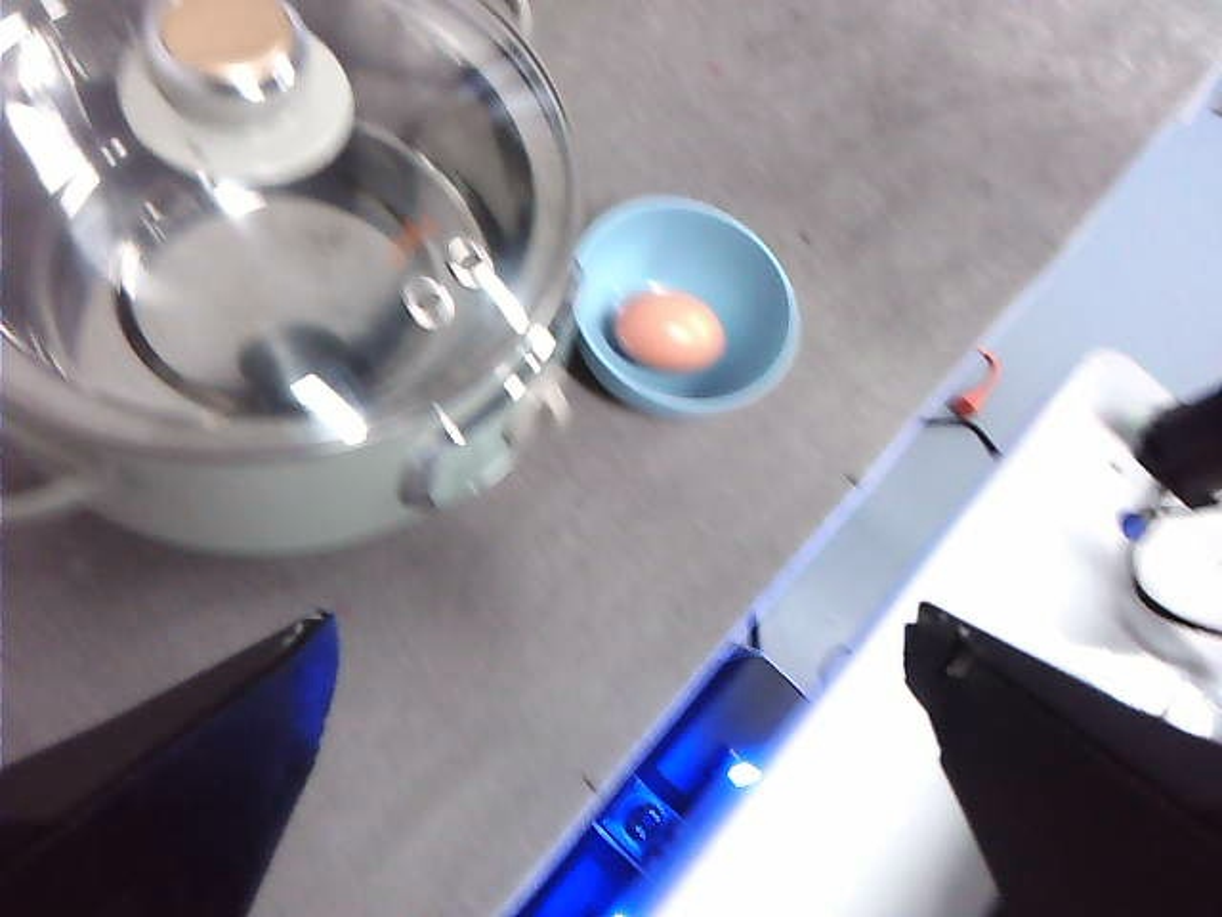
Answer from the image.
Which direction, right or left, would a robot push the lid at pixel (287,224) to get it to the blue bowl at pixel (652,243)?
right

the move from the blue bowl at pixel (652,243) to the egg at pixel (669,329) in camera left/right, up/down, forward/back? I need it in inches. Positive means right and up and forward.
[+0.3, -1.8, -0.3]

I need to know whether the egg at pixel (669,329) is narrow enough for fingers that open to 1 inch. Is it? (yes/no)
No

